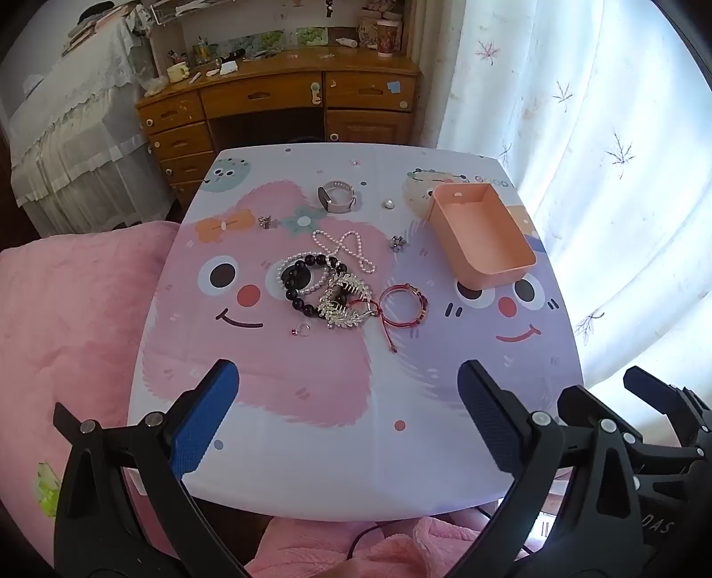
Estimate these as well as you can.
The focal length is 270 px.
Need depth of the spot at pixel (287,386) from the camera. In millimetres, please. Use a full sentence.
The distance between the lens and the spot at pixel (287,386) is 297 millimetres.

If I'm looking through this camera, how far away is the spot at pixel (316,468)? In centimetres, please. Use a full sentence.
The distance from the camera to the spot at pixel (316,468) is 24.7 centimetres.

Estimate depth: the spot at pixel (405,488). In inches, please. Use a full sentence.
The spot at pixel (405,488) is at a depth of 9.2 inches.

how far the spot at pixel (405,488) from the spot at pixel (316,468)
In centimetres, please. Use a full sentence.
The 3D distance between the spot at pixel (405,488) and the spot at pixel (316,468) comes to 10.3 centimetres.

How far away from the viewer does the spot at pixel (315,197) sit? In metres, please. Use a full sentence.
Seen from the camera, the spot at pixel (315,197) lies at a depth of 0.459 metres.

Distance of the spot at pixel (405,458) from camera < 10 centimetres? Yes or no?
No.

